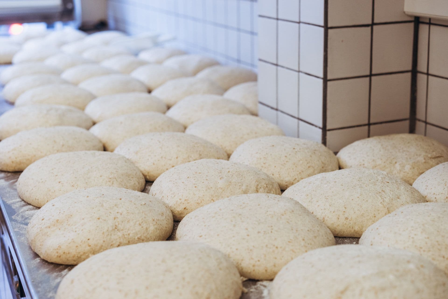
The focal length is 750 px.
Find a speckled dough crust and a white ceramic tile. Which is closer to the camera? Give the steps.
Speckled dough crust: at (256, 232), depth ≈ 137.7 cm
White ceramic tile: at (311, 49), depth ≈ 180.8 cm
Compare the depths: 137.7 < 180.8
Closer to the camera: speckled dough crust
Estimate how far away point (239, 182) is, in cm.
158.2
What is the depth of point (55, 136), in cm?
187.1
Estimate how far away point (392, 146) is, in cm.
176.4
